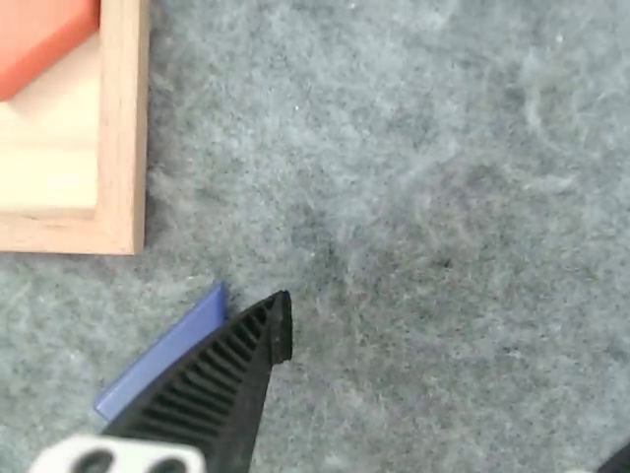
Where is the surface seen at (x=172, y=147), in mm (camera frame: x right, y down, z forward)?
(-41, -25, 134)

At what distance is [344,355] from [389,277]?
0.092 ft

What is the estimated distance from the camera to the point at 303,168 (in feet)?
0.449

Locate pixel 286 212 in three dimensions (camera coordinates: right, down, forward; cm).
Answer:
(-0.7, -0.6, 13.7)

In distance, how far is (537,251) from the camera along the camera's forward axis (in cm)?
14.2

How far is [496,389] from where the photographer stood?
14.2 cm

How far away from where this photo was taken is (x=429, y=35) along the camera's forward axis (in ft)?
0.449

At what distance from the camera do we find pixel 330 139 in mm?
137

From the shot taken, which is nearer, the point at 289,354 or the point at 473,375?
the point at 289,354

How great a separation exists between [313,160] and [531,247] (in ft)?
0.242

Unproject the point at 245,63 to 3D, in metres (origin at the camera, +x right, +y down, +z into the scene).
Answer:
(-0.019, -0.050, 0.135)

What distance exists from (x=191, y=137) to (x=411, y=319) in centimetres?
8.8

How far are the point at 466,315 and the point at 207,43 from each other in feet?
0.376

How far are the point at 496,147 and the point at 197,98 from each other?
0.093m

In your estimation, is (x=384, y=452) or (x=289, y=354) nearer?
(x=289, y=354)

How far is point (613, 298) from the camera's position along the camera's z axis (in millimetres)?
144

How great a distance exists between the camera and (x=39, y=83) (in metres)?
0.128

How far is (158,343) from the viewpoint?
5.11 inches

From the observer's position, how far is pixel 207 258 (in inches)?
5.34

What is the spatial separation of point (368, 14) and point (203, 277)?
0.094 meters
